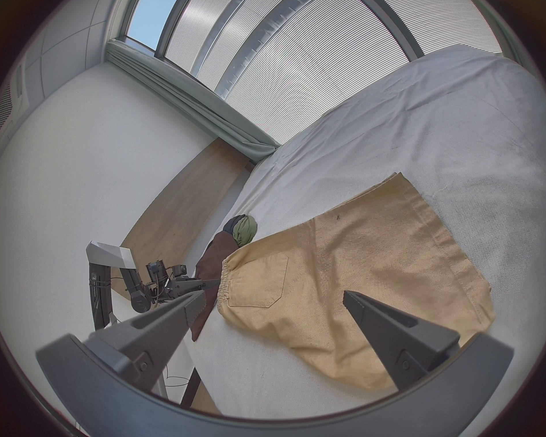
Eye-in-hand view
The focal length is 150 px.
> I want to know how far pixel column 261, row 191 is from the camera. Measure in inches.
about 30.3in
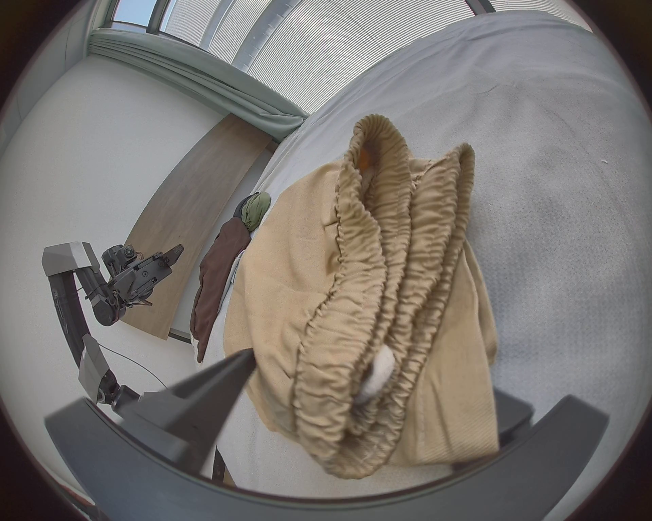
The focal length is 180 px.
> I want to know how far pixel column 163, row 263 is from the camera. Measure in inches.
about 10.3in
